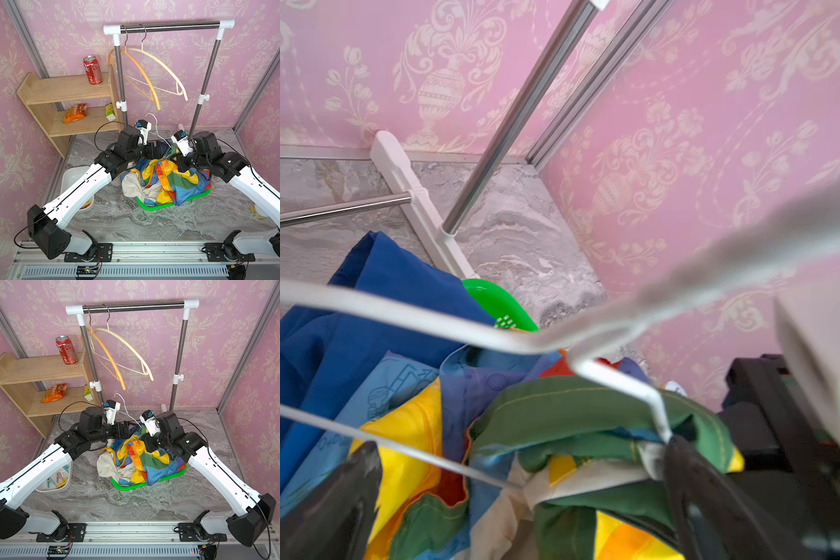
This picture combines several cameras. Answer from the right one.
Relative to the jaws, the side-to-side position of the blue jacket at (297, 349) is 153 millimeters to the left.
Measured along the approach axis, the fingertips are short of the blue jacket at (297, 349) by 106 millimeters.
